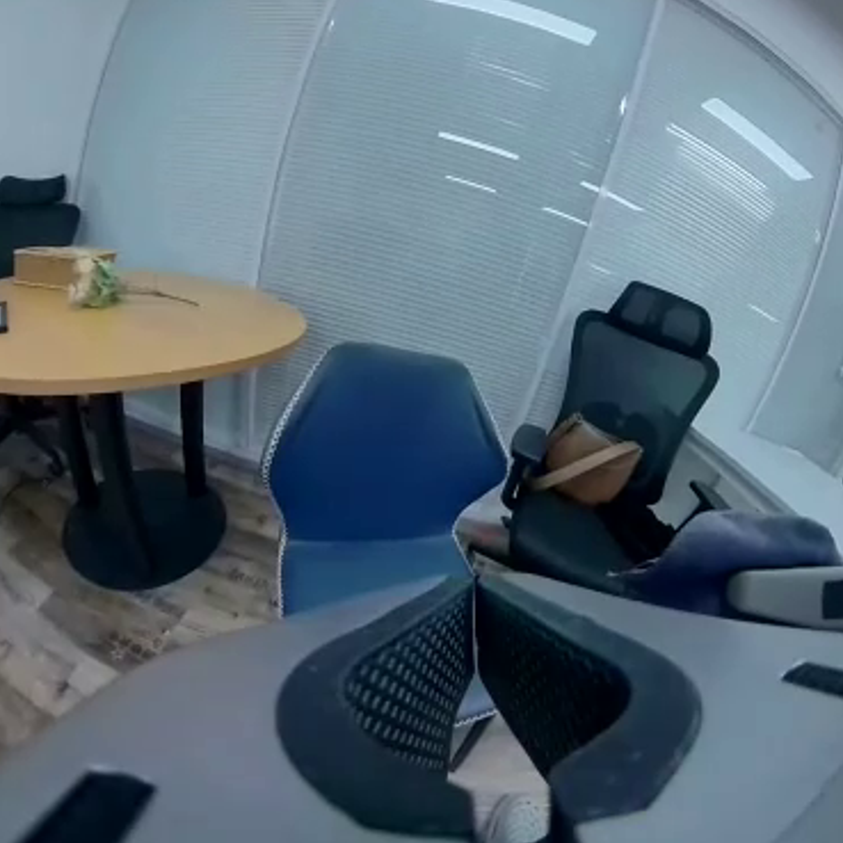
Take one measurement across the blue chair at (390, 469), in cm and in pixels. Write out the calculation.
Physical size ≈ 42.6 cm
Endpoints: (269, 485), (502, 455)
Size in pixels = √((502 - 269)² + (485 - 455)²) = 235 px
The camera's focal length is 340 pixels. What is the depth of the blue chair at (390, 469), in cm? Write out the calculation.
Depth = focal length × physical size / size in pixels = 340 × 42.6 / 235 = 61.6 cm
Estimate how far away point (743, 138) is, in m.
0.888
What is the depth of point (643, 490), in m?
1.059
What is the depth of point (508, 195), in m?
0.994
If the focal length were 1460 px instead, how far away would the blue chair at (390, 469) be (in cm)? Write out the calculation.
Depth = focal length × physical size / size in pixels = 1460 × 42.6 / 235 = 264.7 cm
